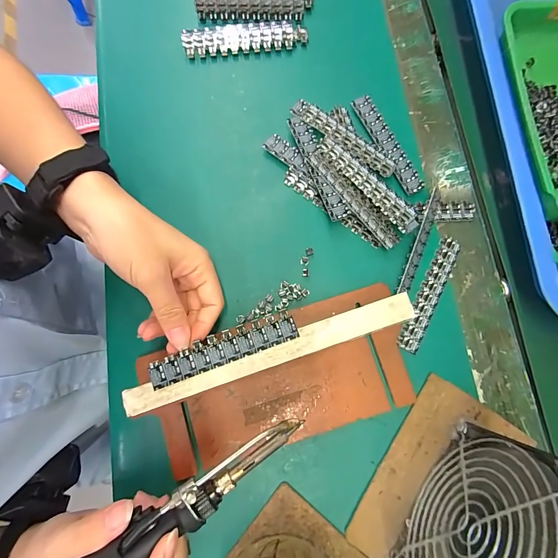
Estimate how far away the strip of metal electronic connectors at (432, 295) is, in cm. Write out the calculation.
Endpoints: (453, 239), (404, 350)
True span ~ 10.7 cm
Span in the image = sqrt((453 - 404)**2 + (350 - 239)**2) = 121 px
Focal length ~ 320 px
Depth = focal length * true span / span in the image = 320 * 10.7 / 121 = 28.3 cm
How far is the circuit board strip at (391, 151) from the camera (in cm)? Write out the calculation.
Endpoints: (358, 98), (417, 193)
True span ~ 10.6 cm
Span in the image = sqrt((417 - 358)**2 + (193 - 98)**2) = 112 px
Depth = focal length * true span / span in the image = 320 * 10.6 / 112 = 30.3 cm
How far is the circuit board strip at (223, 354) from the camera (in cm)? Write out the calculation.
Endpoints: (148, 375), (294, 321)
True span ~ 11.2 cm
Span in the image = sqrt((294 - 148)**2 + (375 - 321)**2) = 156 px
Depth = focal length * true span / span in the image = 320 * 11.2 / 156 = 23.0 cm
